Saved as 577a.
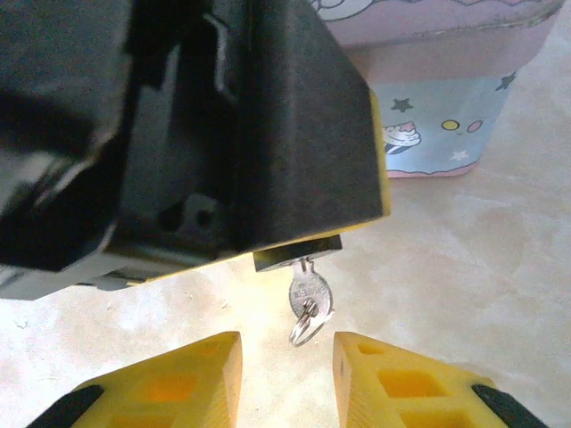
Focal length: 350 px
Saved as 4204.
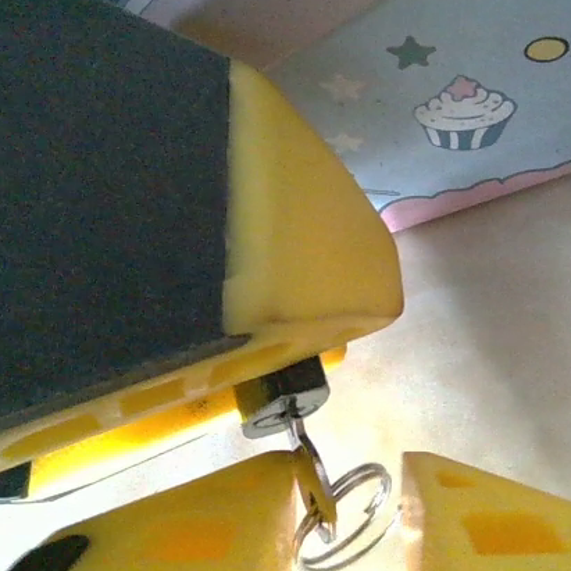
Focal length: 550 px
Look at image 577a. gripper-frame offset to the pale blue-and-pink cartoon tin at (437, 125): 5.1 cm right, 4.9 cm up and 5.2 cm forward.
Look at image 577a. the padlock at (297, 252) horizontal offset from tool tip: 0.3 cm right.
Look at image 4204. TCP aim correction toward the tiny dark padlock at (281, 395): 1.0 cm left and 2.2 cm up.
